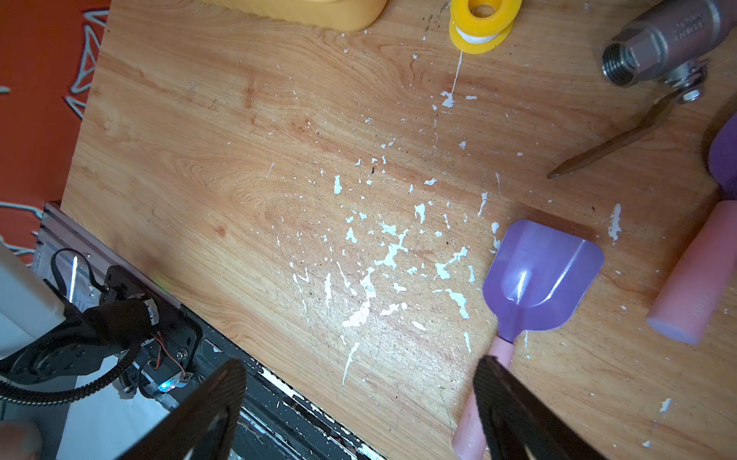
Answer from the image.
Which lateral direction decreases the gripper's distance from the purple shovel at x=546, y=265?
Right.
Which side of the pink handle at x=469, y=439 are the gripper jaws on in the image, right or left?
Left.
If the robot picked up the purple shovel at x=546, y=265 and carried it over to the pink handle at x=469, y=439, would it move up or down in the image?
Down.
